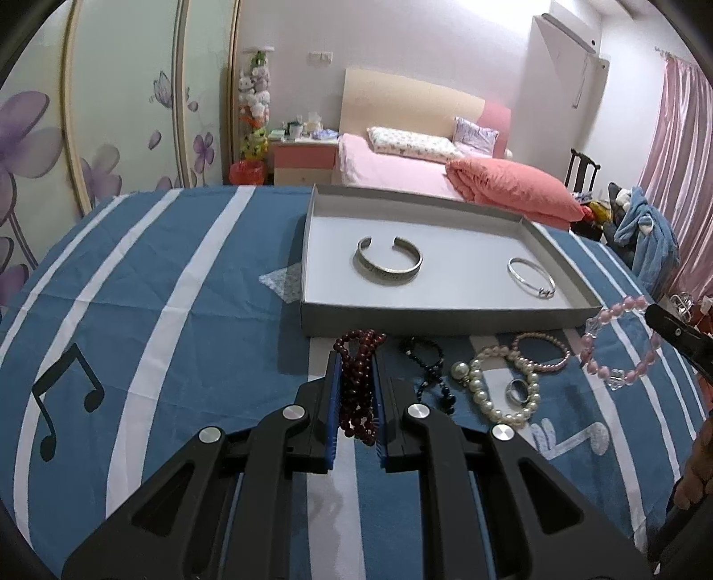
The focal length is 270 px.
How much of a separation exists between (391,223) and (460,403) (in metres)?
0.238

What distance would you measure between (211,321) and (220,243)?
112mm

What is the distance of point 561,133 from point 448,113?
1.440m

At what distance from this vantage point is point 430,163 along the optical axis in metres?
1.684

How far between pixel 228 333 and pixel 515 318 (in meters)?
0.233

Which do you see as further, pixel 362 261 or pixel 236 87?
pixel 236 87

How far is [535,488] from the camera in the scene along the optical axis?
4.5cm

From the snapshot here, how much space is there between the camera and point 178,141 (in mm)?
1098

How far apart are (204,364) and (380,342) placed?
12.8 centimetres

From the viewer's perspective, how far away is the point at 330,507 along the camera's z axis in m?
0.114

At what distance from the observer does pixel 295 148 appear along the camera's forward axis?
172.5cm

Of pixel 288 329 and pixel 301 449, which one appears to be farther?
pixel 288 329

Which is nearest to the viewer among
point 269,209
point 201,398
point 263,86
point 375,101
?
point 201,398

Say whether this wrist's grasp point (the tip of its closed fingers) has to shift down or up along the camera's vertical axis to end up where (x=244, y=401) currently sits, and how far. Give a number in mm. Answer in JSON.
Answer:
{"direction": "down", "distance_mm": 36}

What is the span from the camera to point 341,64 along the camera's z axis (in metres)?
1.587

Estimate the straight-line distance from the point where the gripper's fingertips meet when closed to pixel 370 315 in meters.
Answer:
0.058

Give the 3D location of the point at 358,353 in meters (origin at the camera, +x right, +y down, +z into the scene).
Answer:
(0.001, 0.028, 0.121)

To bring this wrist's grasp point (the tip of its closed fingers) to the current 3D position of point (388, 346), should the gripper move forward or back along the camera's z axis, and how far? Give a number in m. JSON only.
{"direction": "forward", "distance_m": 0.070}

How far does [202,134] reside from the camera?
135.4 cm

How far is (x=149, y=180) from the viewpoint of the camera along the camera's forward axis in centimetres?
93.9

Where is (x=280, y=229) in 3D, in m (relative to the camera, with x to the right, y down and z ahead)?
(-0.086, -0.069, 0.303)

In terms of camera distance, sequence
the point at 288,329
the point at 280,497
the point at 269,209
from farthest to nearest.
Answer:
1. the point at 269,209
2. the point at 288,329
3. the point at 280,497

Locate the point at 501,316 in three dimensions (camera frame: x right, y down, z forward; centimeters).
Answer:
(11.9, 2.2, 20.2)

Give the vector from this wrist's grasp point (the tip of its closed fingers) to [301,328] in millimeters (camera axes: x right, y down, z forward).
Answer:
(-41, -5, 74)

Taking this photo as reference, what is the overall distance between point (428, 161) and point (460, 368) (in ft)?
6.055

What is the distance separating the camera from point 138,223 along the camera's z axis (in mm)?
287

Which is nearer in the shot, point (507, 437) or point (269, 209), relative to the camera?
point (507, 437)
